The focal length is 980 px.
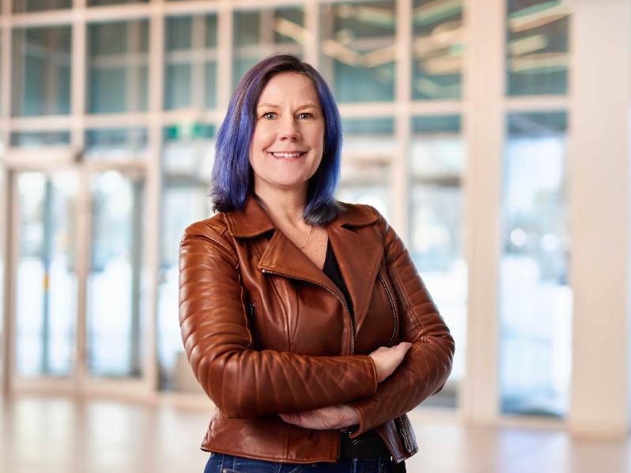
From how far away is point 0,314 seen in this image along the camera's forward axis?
41.0 ft

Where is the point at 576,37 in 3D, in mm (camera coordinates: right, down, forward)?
(2531, -1935, 9529)

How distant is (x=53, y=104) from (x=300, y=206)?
10.9m

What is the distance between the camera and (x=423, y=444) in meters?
8.60

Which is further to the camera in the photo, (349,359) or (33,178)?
(33,178)

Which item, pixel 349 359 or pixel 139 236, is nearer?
pixel 349 359

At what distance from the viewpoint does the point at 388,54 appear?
34.6 feet

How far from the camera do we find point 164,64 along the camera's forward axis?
11.7 m

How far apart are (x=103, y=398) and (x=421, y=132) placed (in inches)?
193

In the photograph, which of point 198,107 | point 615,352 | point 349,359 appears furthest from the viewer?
point 198,107

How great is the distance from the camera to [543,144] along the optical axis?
9919mm

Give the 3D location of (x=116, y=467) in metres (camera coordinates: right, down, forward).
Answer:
(-1.52, 1.77, 7.53)

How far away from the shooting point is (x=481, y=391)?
392 inches

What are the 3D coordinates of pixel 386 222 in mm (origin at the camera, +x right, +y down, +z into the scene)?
(155, -31, 2149)

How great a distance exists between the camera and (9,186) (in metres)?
12.5

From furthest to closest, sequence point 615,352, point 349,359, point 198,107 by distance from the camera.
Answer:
point 198,107 → point 615,352 → point 349,359

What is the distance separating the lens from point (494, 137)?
32.7ft

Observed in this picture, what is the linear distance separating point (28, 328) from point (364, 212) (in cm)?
1097

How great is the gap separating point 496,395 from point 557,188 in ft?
7.17

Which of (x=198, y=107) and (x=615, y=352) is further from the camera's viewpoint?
(x=198, y=107)

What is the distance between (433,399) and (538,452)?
2008mm

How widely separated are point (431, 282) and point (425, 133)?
157 centimetres

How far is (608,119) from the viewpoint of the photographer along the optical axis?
947 cm
